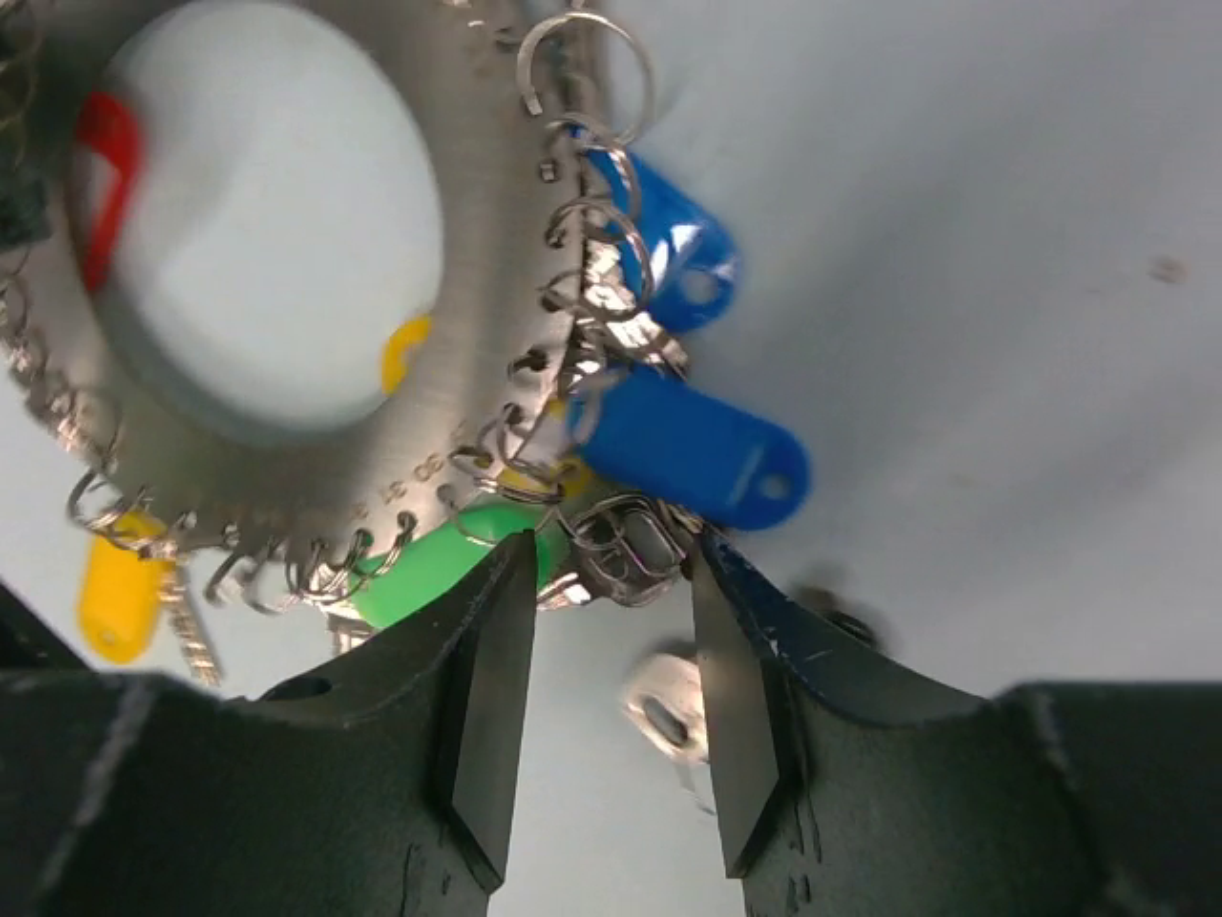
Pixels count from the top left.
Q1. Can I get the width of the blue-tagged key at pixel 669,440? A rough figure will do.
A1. 0.02 m

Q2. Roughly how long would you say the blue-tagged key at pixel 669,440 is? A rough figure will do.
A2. 0.05 m

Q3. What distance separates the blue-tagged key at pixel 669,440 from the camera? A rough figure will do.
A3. 0.14 m

